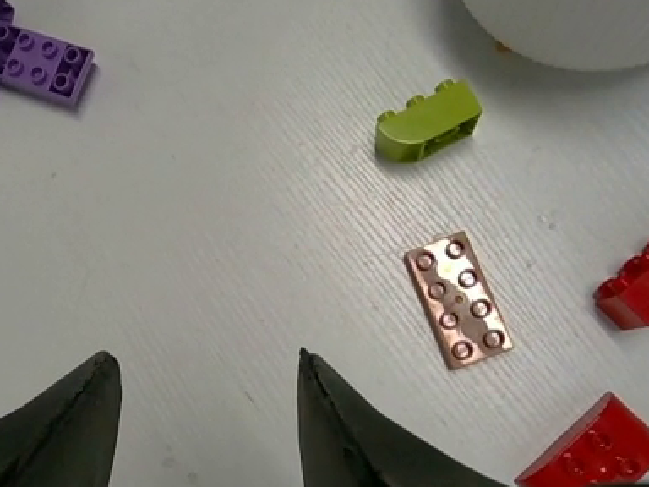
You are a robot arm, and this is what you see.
To increase the gap between the yellow-green lego @ (430, 119) and the purple lego @ (16, 49) by moving only the yellow-green lego @ (430, 119), do I sweep it right or left in the image? Return JSON.
=> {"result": "right"}
With col = int(2 * x / width), which index would the orange plate @ (460, 298) get, column 1 or column 0? Return JSON.
=> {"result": "column 1"}
Which one, the purple lego @ (16, 49) or the yellow-green lego @ (430, 119), is not the rightmost of the two? Return JSON.
=> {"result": "the purple lego"}
